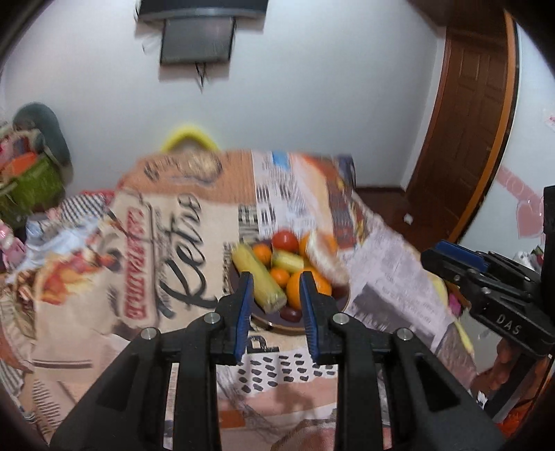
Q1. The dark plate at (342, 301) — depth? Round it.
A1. 0.30 m.

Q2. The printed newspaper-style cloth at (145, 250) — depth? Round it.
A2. 0.33 m.

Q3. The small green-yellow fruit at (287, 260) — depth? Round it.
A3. 0.33 m.

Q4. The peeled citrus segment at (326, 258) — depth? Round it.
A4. 0.28 m.

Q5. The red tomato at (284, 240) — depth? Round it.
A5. 0.36 m.

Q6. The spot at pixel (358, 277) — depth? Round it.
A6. 0.36 m.

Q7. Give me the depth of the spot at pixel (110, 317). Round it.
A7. 0.20 m.

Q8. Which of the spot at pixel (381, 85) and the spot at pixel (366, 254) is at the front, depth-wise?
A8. The spot at pixel (366, 254).

